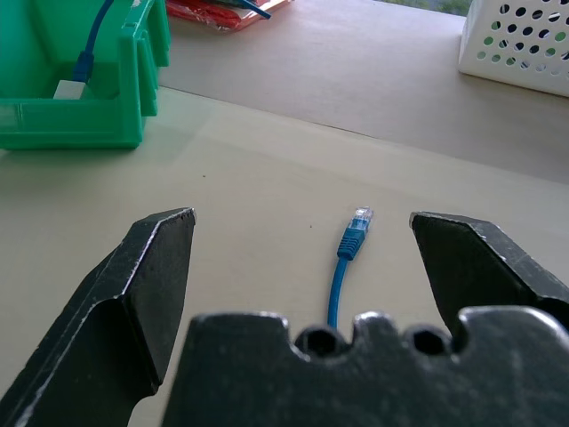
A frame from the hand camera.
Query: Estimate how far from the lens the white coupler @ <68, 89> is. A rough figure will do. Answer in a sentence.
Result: The white coupler @ <68, 89> appears at a camera distance of 28 centimetres.
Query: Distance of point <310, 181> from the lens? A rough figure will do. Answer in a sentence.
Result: Relative to the camera, point <310, 181> sits at a depth of 23 centimetres.
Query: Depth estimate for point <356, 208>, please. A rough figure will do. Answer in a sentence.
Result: From the viewpoint of this photo, point <356, 208> is 22 centimetres away.
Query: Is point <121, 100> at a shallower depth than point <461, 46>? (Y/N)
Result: Y.
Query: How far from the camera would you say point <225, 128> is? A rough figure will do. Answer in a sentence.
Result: In camera coordinates, point <225, 128> has a depth of 26 centimetres.
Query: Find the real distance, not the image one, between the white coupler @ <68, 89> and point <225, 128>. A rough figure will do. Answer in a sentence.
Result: The 3D distance between the white coupler @ <68, 89> and point <225, 128> comes to 13 centimetres.
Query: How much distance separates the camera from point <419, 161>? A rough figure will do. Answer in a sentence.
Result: Along the camera's viewing axis, point <419, 161> is 25 centimetres out.
